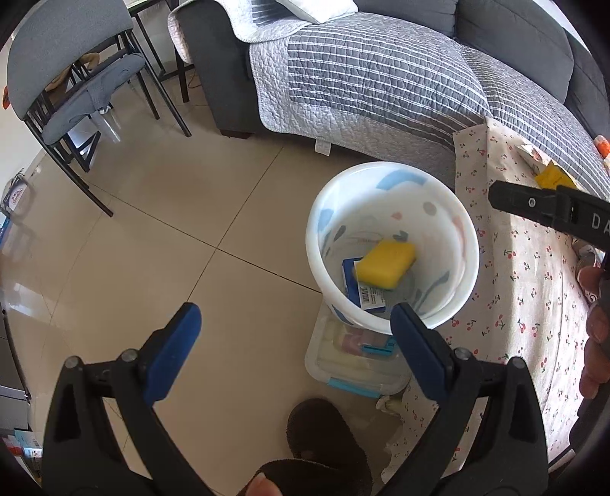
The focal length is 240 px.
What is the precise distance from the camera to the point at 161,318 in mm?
495

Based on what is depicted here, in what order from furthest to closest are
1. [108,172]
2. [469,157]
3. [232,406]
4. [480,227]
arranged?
[108,172]
[232,406]
[469,157]
[480,227]

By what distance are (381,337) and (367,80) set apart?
482 millimetres

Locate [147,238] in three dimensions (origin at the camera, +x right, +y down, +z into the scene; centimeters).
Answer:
(-44.5, -0.7, 60.5)

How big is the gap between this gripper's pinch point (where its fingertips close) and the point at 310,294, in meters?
0.378

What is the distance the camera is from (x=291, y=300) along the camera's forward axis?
0.496m

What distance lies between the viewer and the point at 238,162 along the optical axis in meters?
0.701

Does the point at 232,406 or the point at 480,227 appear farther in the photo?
the point at 232,406

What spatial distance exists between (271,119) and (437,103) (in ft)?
1.377

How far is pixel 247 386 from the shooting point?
0.417 meters

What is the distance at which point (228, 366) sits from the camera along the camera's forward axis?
438mm

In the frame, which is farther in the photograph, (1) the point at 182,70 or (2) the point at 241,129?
(1) the point at 182,70

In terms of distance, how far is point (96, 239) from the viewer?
628 mm

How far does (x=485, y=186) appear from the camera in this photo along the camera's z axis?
291mm

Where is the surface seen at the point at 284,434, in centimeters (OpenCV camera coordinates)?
(-2.3, 40.1, 36.3)

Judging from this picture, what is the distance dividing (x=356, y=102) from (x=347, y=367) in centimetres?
51.2

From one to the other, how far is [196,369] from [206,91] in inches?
30.47

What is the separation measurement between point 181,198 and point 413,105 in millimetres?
673

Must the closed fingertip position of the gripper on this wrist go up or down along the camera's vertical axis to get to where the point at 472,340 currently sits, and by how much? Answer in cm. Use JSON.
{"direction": "down", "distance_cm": 9.3}

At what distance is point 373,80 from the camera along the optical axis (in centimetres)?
37.2

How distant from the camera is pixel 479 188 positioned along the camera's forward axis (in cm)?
30.6

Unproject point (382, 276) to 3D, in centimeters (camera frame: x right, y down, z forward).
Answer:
(11.6, 4.8, 29.7)

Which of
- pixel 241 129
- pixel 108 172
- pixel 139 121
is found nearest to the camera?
pixel 241 129

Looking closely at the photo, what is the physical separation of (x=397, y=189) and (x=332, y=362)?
0.266 m

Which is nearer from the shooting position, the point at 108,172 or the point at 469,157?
the point at 469,157

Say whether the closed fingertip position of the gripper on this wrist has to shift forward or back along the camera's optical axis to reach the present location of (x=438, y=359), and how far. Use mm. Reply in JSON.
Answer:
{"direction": "back", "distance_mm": 68}

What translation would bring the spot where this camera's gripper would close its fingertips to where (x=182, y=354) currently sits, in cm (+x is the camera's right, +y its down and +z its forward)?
(-4.7, 1.3, -5.0)
